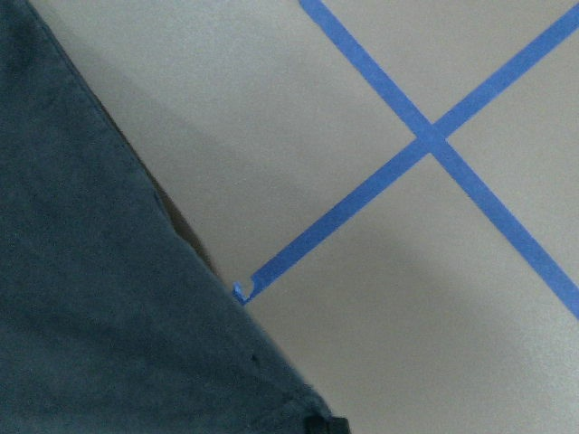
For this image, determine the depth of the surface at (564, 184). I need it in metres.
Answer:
0.210
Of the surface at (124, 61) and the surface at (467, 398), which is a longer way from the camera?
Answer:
surface at (124, 61)
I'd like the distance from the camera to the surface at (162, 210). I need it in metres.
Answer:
0.232
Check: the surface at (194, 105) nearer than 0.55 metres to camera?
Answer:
yes
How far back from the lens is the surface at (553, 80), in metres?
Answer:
0.214
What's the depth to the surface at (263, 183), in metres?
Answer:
0.228
